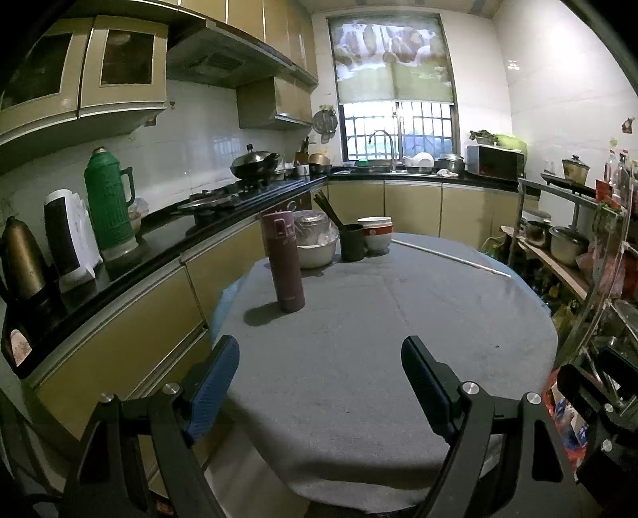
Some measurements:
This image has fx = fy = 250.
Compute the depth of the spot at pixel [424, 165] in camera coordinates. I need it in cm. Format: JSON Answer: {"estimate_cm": 159}
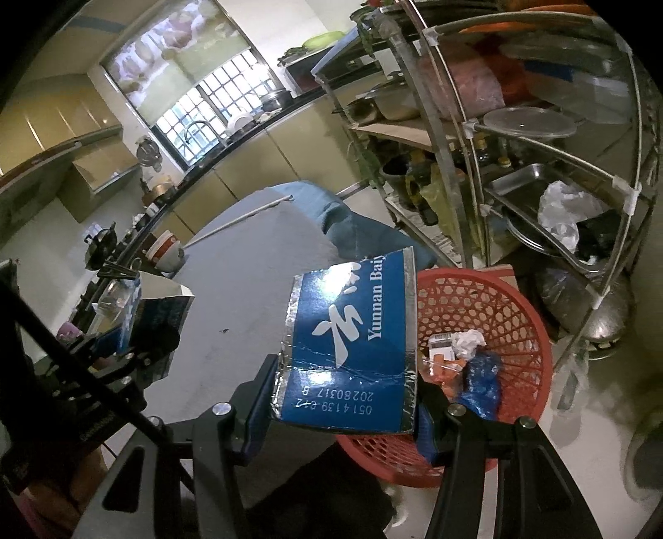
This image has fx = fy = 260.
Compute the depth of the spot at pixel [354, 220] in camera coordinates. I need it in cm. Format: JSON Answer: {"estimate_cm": 41}
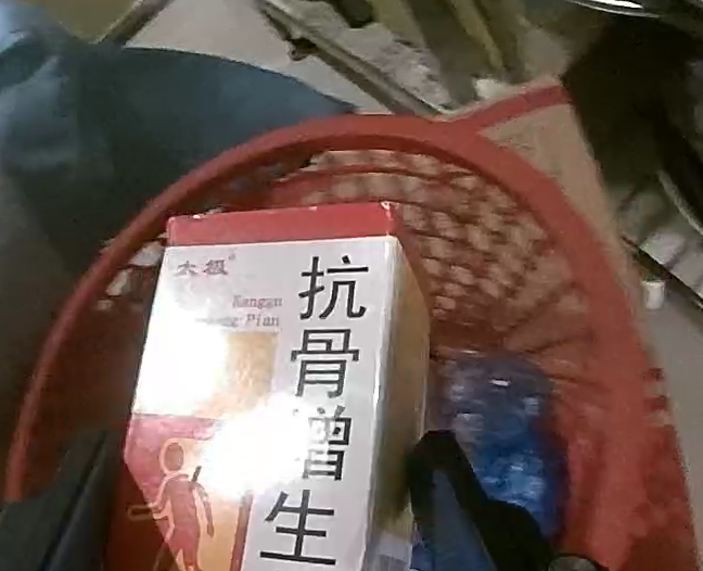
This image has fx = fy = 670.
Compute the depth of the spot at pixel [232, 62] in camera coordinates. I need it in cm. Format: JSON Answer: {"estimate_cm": 51}
